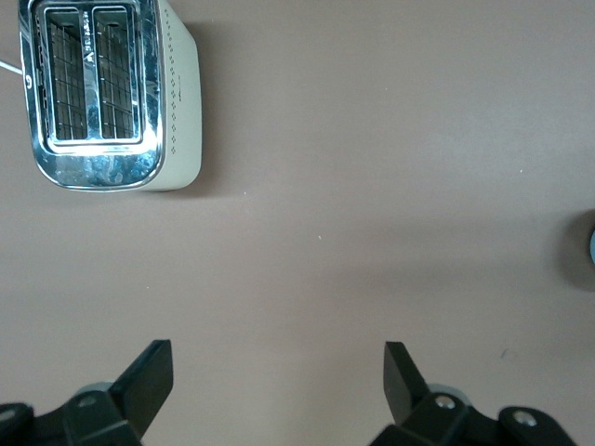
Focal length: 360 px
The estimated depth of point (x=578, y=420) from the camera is 62 cm.
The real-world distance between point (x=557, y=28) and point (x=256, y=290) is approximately 63 cm.
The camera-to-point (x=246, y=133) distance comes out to 57 cm.
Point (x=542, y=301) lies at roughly 60 cm from the camera.
